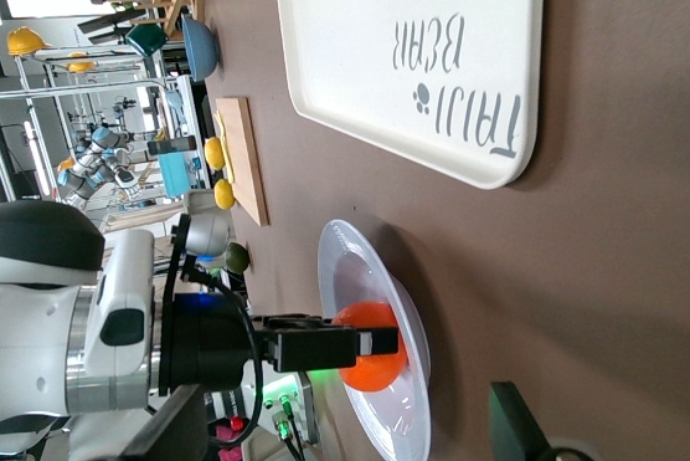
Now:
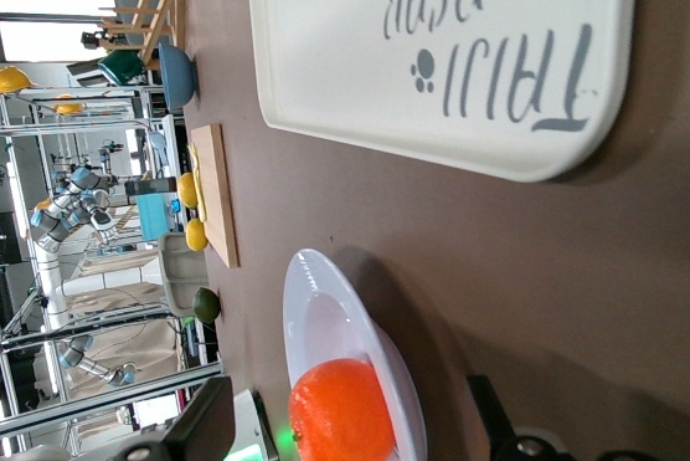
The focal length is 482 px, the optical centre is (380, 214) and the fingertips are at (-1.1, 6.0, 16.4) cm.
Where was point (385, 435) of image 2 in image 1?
[400, 354]
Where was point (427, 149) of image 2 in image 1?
[424, 156]
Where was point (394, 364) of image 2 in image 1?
[405, 304]
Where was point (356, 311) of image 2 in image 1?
[377, 267]
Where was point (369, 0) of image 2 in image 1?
[381, 36]
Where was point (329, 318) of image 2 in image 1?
[355, 271]
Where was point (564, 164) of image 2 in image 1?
[505, 180]
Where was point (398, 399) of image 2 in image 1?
[407, 327]
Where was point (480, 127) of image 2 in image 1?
[460, 145]
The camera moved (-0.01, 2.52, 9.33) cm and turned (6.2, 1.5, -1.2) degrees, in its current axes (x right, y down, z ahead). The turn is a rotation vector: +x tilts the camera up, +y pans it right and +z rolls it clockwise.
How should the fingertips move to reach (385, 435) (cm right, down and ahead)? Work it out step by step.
Match in image 1: (400, 354)
Lens distortion: small, but the shift is too small to rely on once the turn is undone
Estimated depth ≈ 26.9 cm
Right of the camera = (x - centre x) * depth / focal length = (385 - 380) * 26.9 / 482 = 0.3 cm
Down from the camera = (y - centre y) * depth / focal length = (435 - 214) * 26.9 / 482 = 12.3 cm
From the fingertips = (right, down, depth) - fingertips = (0.3, 12.3, 26.9) - (-1.1, 6.0, 16.4) = (1.4, 6.3, 10.5) cm
Between the fingers? no
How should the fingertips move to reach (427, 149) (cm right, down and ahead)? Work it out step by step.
Match in image 1: (424, 156)
Lens distortion: small
Without the rotation = (424, 156) rotated by (-6.2, -1.5, 1.2) degrees = (412, 209)
Shift in y = 209 - 149 = 60 px
Pixels from centre = 209 - 214 = -5 px
Depth = (focal length * move down - pixels from centre * move ahead) / shift = (482 * 2.52 - (-5) * 9.33) / 60 = (1214.64 - (-46.65)) / 60 = 1261.29 / 60 = 21.0 cm
Right of the camera = (x - centre x) * depth / focal length = (427 - 380) * 21.0 / 482 = 2.0 cm
Down from the camera = (y - centre y) * depth / focal length = (149 - 214) * 21.0 / 482 = -2.8 cm
From the fingertips = (right, down, depth) - fingertips = (2.0, -2.8, 21.0) - (-1.1, 6.0, 16.4) = (3.1, -8.8, 4.6) cm
Between the fingers? no
